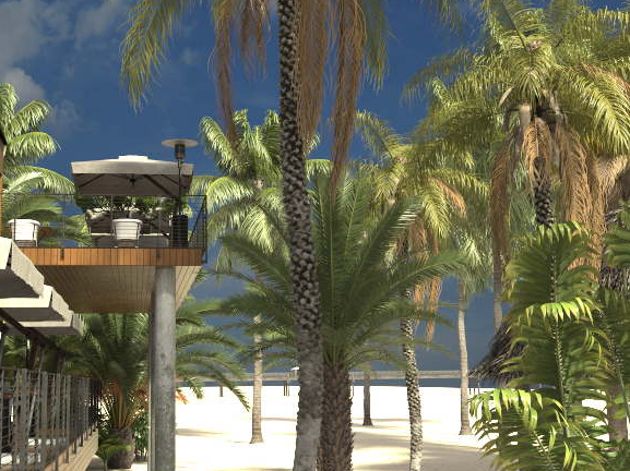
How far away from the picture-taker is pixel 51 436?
35.9 feet

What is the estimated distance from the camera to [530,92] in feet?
48.7

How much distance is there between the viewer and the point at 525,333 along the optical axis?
8599mm

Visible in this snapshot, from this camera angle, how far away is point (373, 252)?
15594mm

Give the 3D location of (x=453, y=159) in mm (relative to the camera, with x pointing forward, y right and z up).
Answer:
(19111, 2707, 1487)

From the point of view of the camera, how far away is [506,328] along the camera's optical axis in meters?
19.1

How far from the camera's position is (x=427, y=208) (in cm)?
2321

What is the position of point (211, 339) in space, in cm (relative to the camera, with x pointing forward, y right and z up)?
(3142, -338, -340)

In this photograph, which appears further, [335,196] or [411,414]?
[411,414]

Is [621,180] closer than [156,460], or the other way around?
[156,460]

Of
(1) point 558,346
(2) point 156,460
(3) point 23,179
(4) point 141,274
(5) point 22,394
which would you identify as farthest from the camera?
(3) point 23,179

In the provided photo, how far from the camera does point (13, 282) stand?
8.97m

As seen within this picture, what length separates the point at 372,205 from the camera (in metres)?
25.8

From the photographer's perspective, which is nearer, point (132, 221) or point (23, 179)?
point (132, 221)

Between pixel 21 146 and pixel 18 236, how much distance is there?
22209mm

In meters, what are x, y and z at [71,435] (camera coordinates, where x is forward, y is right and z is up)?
(14.34, -3.64, -3.00)

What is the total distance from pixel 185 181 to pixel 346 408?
23.2ft

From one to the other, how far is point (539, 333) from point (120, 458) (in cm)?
2507

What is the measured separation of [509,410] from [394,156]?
17684mm

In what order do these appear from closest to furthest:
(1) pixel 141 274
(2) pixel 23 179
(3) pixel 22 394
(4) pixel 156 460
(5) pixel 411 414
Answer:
(3) pixel 22 394, (4) pixel 156 460, (1) pixel 141 274, (5) pixel 411 414, (2) pixel 23 179

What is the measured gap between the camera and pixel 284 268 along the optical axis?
1668 cm

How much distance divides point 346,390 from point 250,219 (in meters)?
34.4

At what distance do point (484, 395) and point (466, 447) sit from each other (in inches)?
1388
